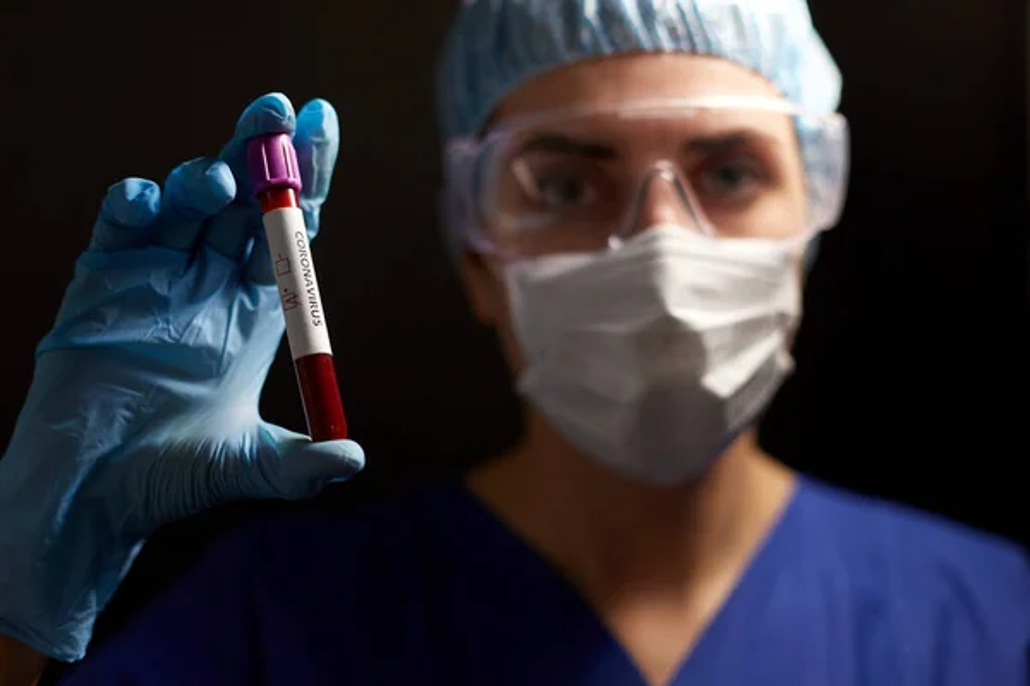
**Question:** Please, the length of the protective goggles, in inches?
**Answer:** ~5.8 inches

**Question:** Please, the length of the blood test tube, in inches?
**Answer:** ~3.5 inches

**Question:** How wide is the purple tube cap at 273,163, for grasping purposes, in inches?
**Answer:** ~0.6 inches

**Question:** How far off is the purple tube cap at 273,163 from whoever took this picture, in inches?
**Answer:** ~16.9 inches

